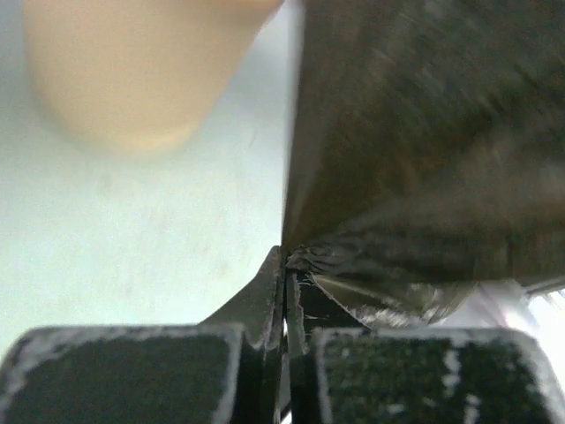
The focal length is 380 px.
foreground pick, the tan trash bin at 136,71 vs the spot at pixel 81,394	The spot at pixel 81,394.
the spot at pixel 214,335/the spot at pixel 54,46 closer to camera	The spot at pixel 214,335.
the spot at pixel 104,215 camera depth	42.1 cm.
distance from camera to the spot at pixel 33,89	44.2 cm.
